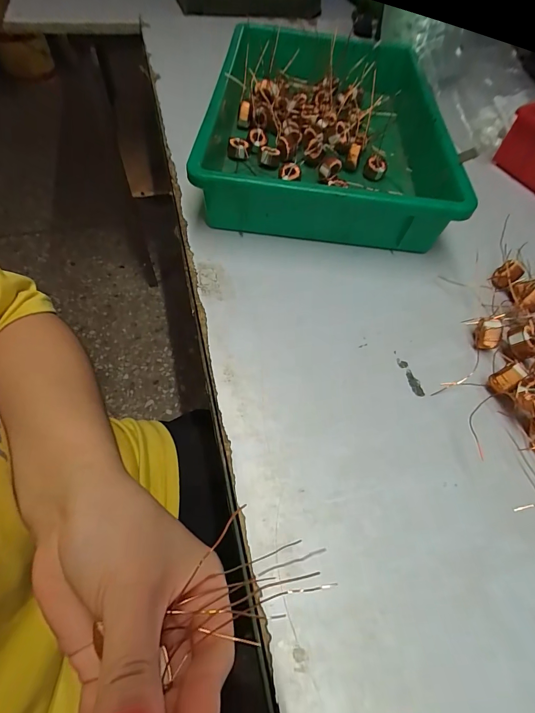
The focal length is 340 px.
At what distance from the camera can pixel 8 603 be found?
183 mm

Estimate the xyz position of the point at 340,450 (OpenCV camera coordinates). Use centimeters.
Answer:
(4.9, 6.3, 23.1)

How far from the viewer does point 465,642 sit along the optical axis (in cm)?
18.0

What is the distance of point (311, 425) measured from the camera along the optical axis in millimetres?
237

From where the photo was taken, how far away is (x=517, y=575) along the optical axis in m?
0.199

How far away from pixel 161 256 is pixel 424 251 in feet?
3.755

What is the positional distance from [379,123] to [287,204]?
0.226 m

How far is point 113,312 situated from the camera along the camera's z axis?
3.764 feet

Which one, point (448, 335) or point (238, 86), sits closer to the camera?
point (448, 335)

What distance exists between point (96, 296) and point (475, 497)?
50.18 inches

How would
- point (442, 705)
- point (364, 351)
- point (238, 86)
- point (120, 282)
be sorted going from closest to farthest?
point (442, 705) < point (364, 351) < point (238, 86) < point (120, 282)

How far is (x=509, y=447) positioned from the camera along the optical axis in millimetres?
246

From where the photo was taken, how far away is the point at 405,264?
336mm

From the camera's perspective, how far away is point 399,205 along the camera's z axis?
0.928 ft

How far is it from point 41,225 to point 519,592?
1.844m

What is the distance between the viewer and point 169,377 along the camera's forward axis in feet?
3.393

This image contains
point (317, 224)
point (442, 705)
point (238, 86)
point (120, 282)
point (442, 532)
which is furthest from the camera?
point (120, 282)

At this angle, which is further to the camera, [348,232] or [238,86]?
[238,86]

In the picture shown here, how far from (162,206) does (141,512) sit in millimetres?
1135

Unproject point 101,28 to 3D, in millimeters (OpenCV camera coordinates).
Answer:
(-297, -587, 616)

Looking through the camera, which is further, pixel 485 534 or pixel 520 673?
pixel 485 534

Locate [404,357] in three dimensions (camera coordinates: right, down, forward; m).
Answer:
(0.109, 0.001, 0.274)

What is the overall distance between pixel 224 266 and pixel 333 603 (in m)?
0.259
